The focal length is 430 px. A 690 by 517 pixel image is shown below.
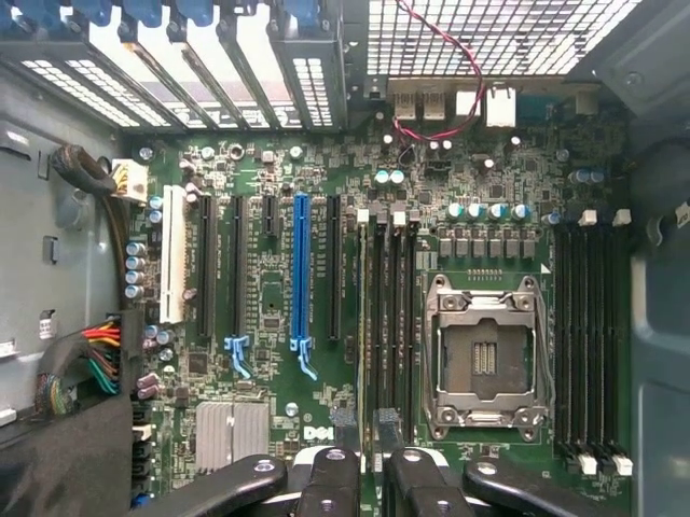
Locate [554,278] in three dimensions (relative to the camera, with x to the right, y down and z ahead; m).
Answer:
(0.136, 0.010, 0.273)

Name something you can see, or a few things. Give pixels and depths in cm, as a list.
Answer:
- motherboard (270, 373): 27.7 cm
- black cover (59, 452): 19.4 cm

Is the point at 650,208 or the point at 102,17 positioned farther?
the point at 650,208

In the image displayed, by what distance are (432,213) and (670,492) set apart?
0.682 ft

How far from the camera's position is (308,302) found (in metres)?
0.274

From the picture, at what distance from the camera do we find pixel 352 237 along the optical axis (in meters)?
0.278

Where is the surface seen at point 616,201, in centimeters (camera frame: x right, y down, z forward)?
(17.6, -4.0, 27.2)

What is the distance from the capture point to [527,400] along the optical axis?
264 millimetres

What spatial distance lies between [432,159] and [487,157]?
36 millimetres

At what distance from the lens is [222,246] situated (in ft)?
0.923

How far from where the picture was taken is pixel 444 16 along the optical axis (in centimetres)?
18.6

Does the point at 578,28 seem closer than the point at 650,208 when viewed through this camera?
Yes

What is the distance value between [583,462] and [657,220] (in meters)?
0.151

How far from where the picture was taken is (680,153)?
22.7cm

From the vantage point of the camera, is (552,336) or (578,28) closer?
(578,28)

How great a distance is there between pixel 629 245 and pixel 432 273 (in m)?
0.127

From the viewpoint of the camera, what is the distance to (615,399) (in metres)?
0.265

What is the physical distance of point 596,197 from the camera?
273 millimetres
